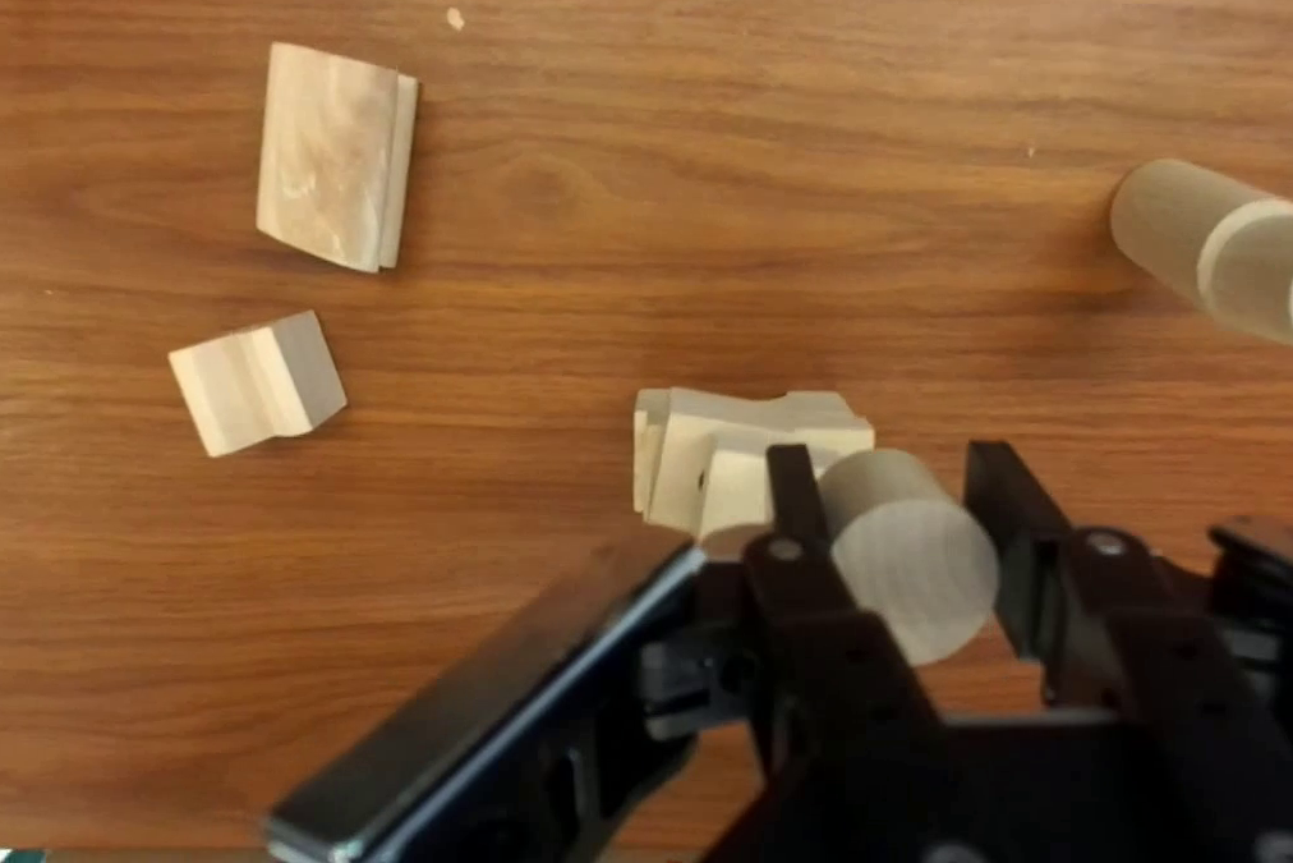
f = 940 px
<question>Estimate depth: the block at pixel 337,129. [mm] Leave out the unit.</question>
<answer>236</answer>
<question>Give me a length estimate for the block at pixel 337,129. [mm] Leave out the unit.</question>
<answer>50</answer>
